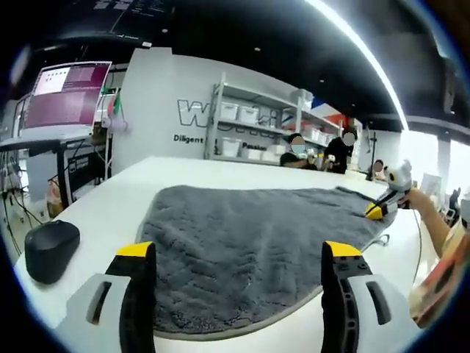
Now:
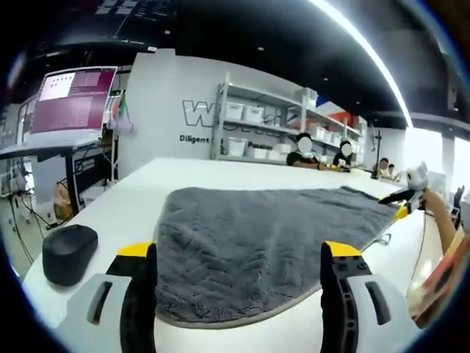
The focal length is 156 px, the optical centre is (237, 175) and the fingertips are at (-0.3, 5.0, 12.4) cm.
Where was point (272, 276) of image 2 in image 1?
[264, 282]
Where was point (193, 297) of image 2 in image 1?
[173, 304]
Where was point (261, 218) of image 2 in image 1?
[252, 218]
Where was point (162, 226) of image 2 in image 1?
[147, 224]
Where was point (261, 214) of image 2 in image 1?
[253, 213]
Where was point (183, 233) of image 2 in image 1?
[167, 233]
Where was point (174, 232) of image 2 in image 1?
[158, 231]
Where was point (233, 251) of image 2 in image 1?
[221, 253]
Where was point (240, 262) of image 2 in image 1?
[228, 266]
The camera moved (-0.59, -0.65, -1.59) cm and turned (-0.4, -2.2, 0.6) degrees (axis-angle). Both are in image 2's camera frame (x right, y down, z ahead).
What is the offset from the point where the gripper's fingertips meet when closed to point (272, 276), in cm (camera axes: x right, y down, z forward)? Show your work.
Same point in image 1: (264, 282)
Lens distortion: too large to triangulate
Depth ≈ 13.0 cm
Right of the camera ≈ 3.5 cm
Down from the camera ≈ 10.0 cm
From the fingertips = (right, down, depth) − fingertips = (3.5, 10.0, 13.0) − (-0.3, 5.0, 12.4) = (3.8, 5.0, 0.6) cm
Is that point where the fingertips would close? no
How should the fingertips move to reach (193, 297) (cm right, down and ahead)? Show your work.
Same point in image 1: (173, 304)
Lens distortion: too large to triangulate
Depth ≈ 9.2 cm
Right of the camera ≈ -3.5 cm
Down from the camera ≈ 9.6 cm
From the fingertips = (right, down, depth) − fingertips = (-3.5, 9.6, 9.2) − (-0.3, 5.0, 12.4) = (-3.2, 4.6, -3.2) cm
Is that point where the fingertips would close? no
